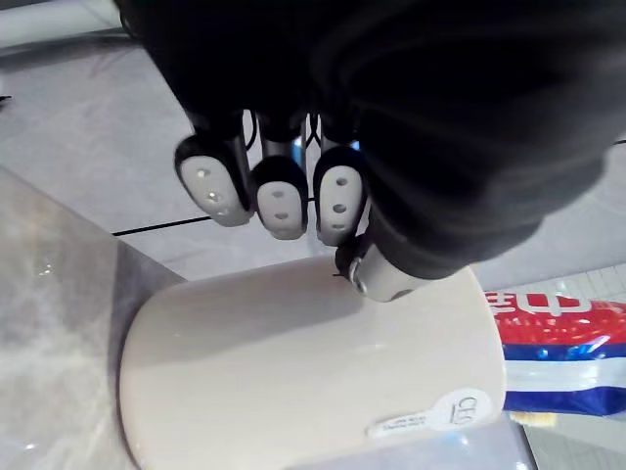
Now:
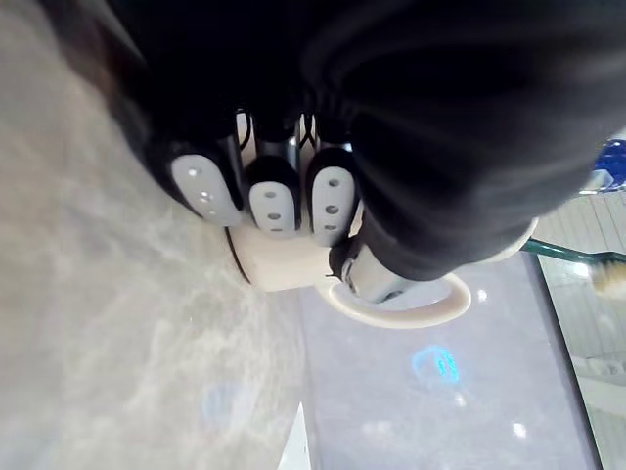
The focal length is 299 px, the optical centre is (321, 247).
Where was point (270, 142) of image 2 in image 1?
on the gripper
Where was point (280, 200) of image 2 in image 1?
moved
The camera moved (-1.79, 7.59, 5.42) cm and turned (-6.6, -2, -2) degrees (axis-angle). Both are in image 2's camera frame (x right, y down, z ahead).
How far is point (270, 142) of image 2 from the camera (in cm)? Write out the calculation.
In image 1: it moves with the camera, so can't triangulate
Depth by eye ≈ 10.1 cm
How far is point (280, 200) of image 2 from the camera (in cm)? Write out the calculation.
In image 1: it moved, so can't triangulate
Depth by eye ≈ 10.3 cm
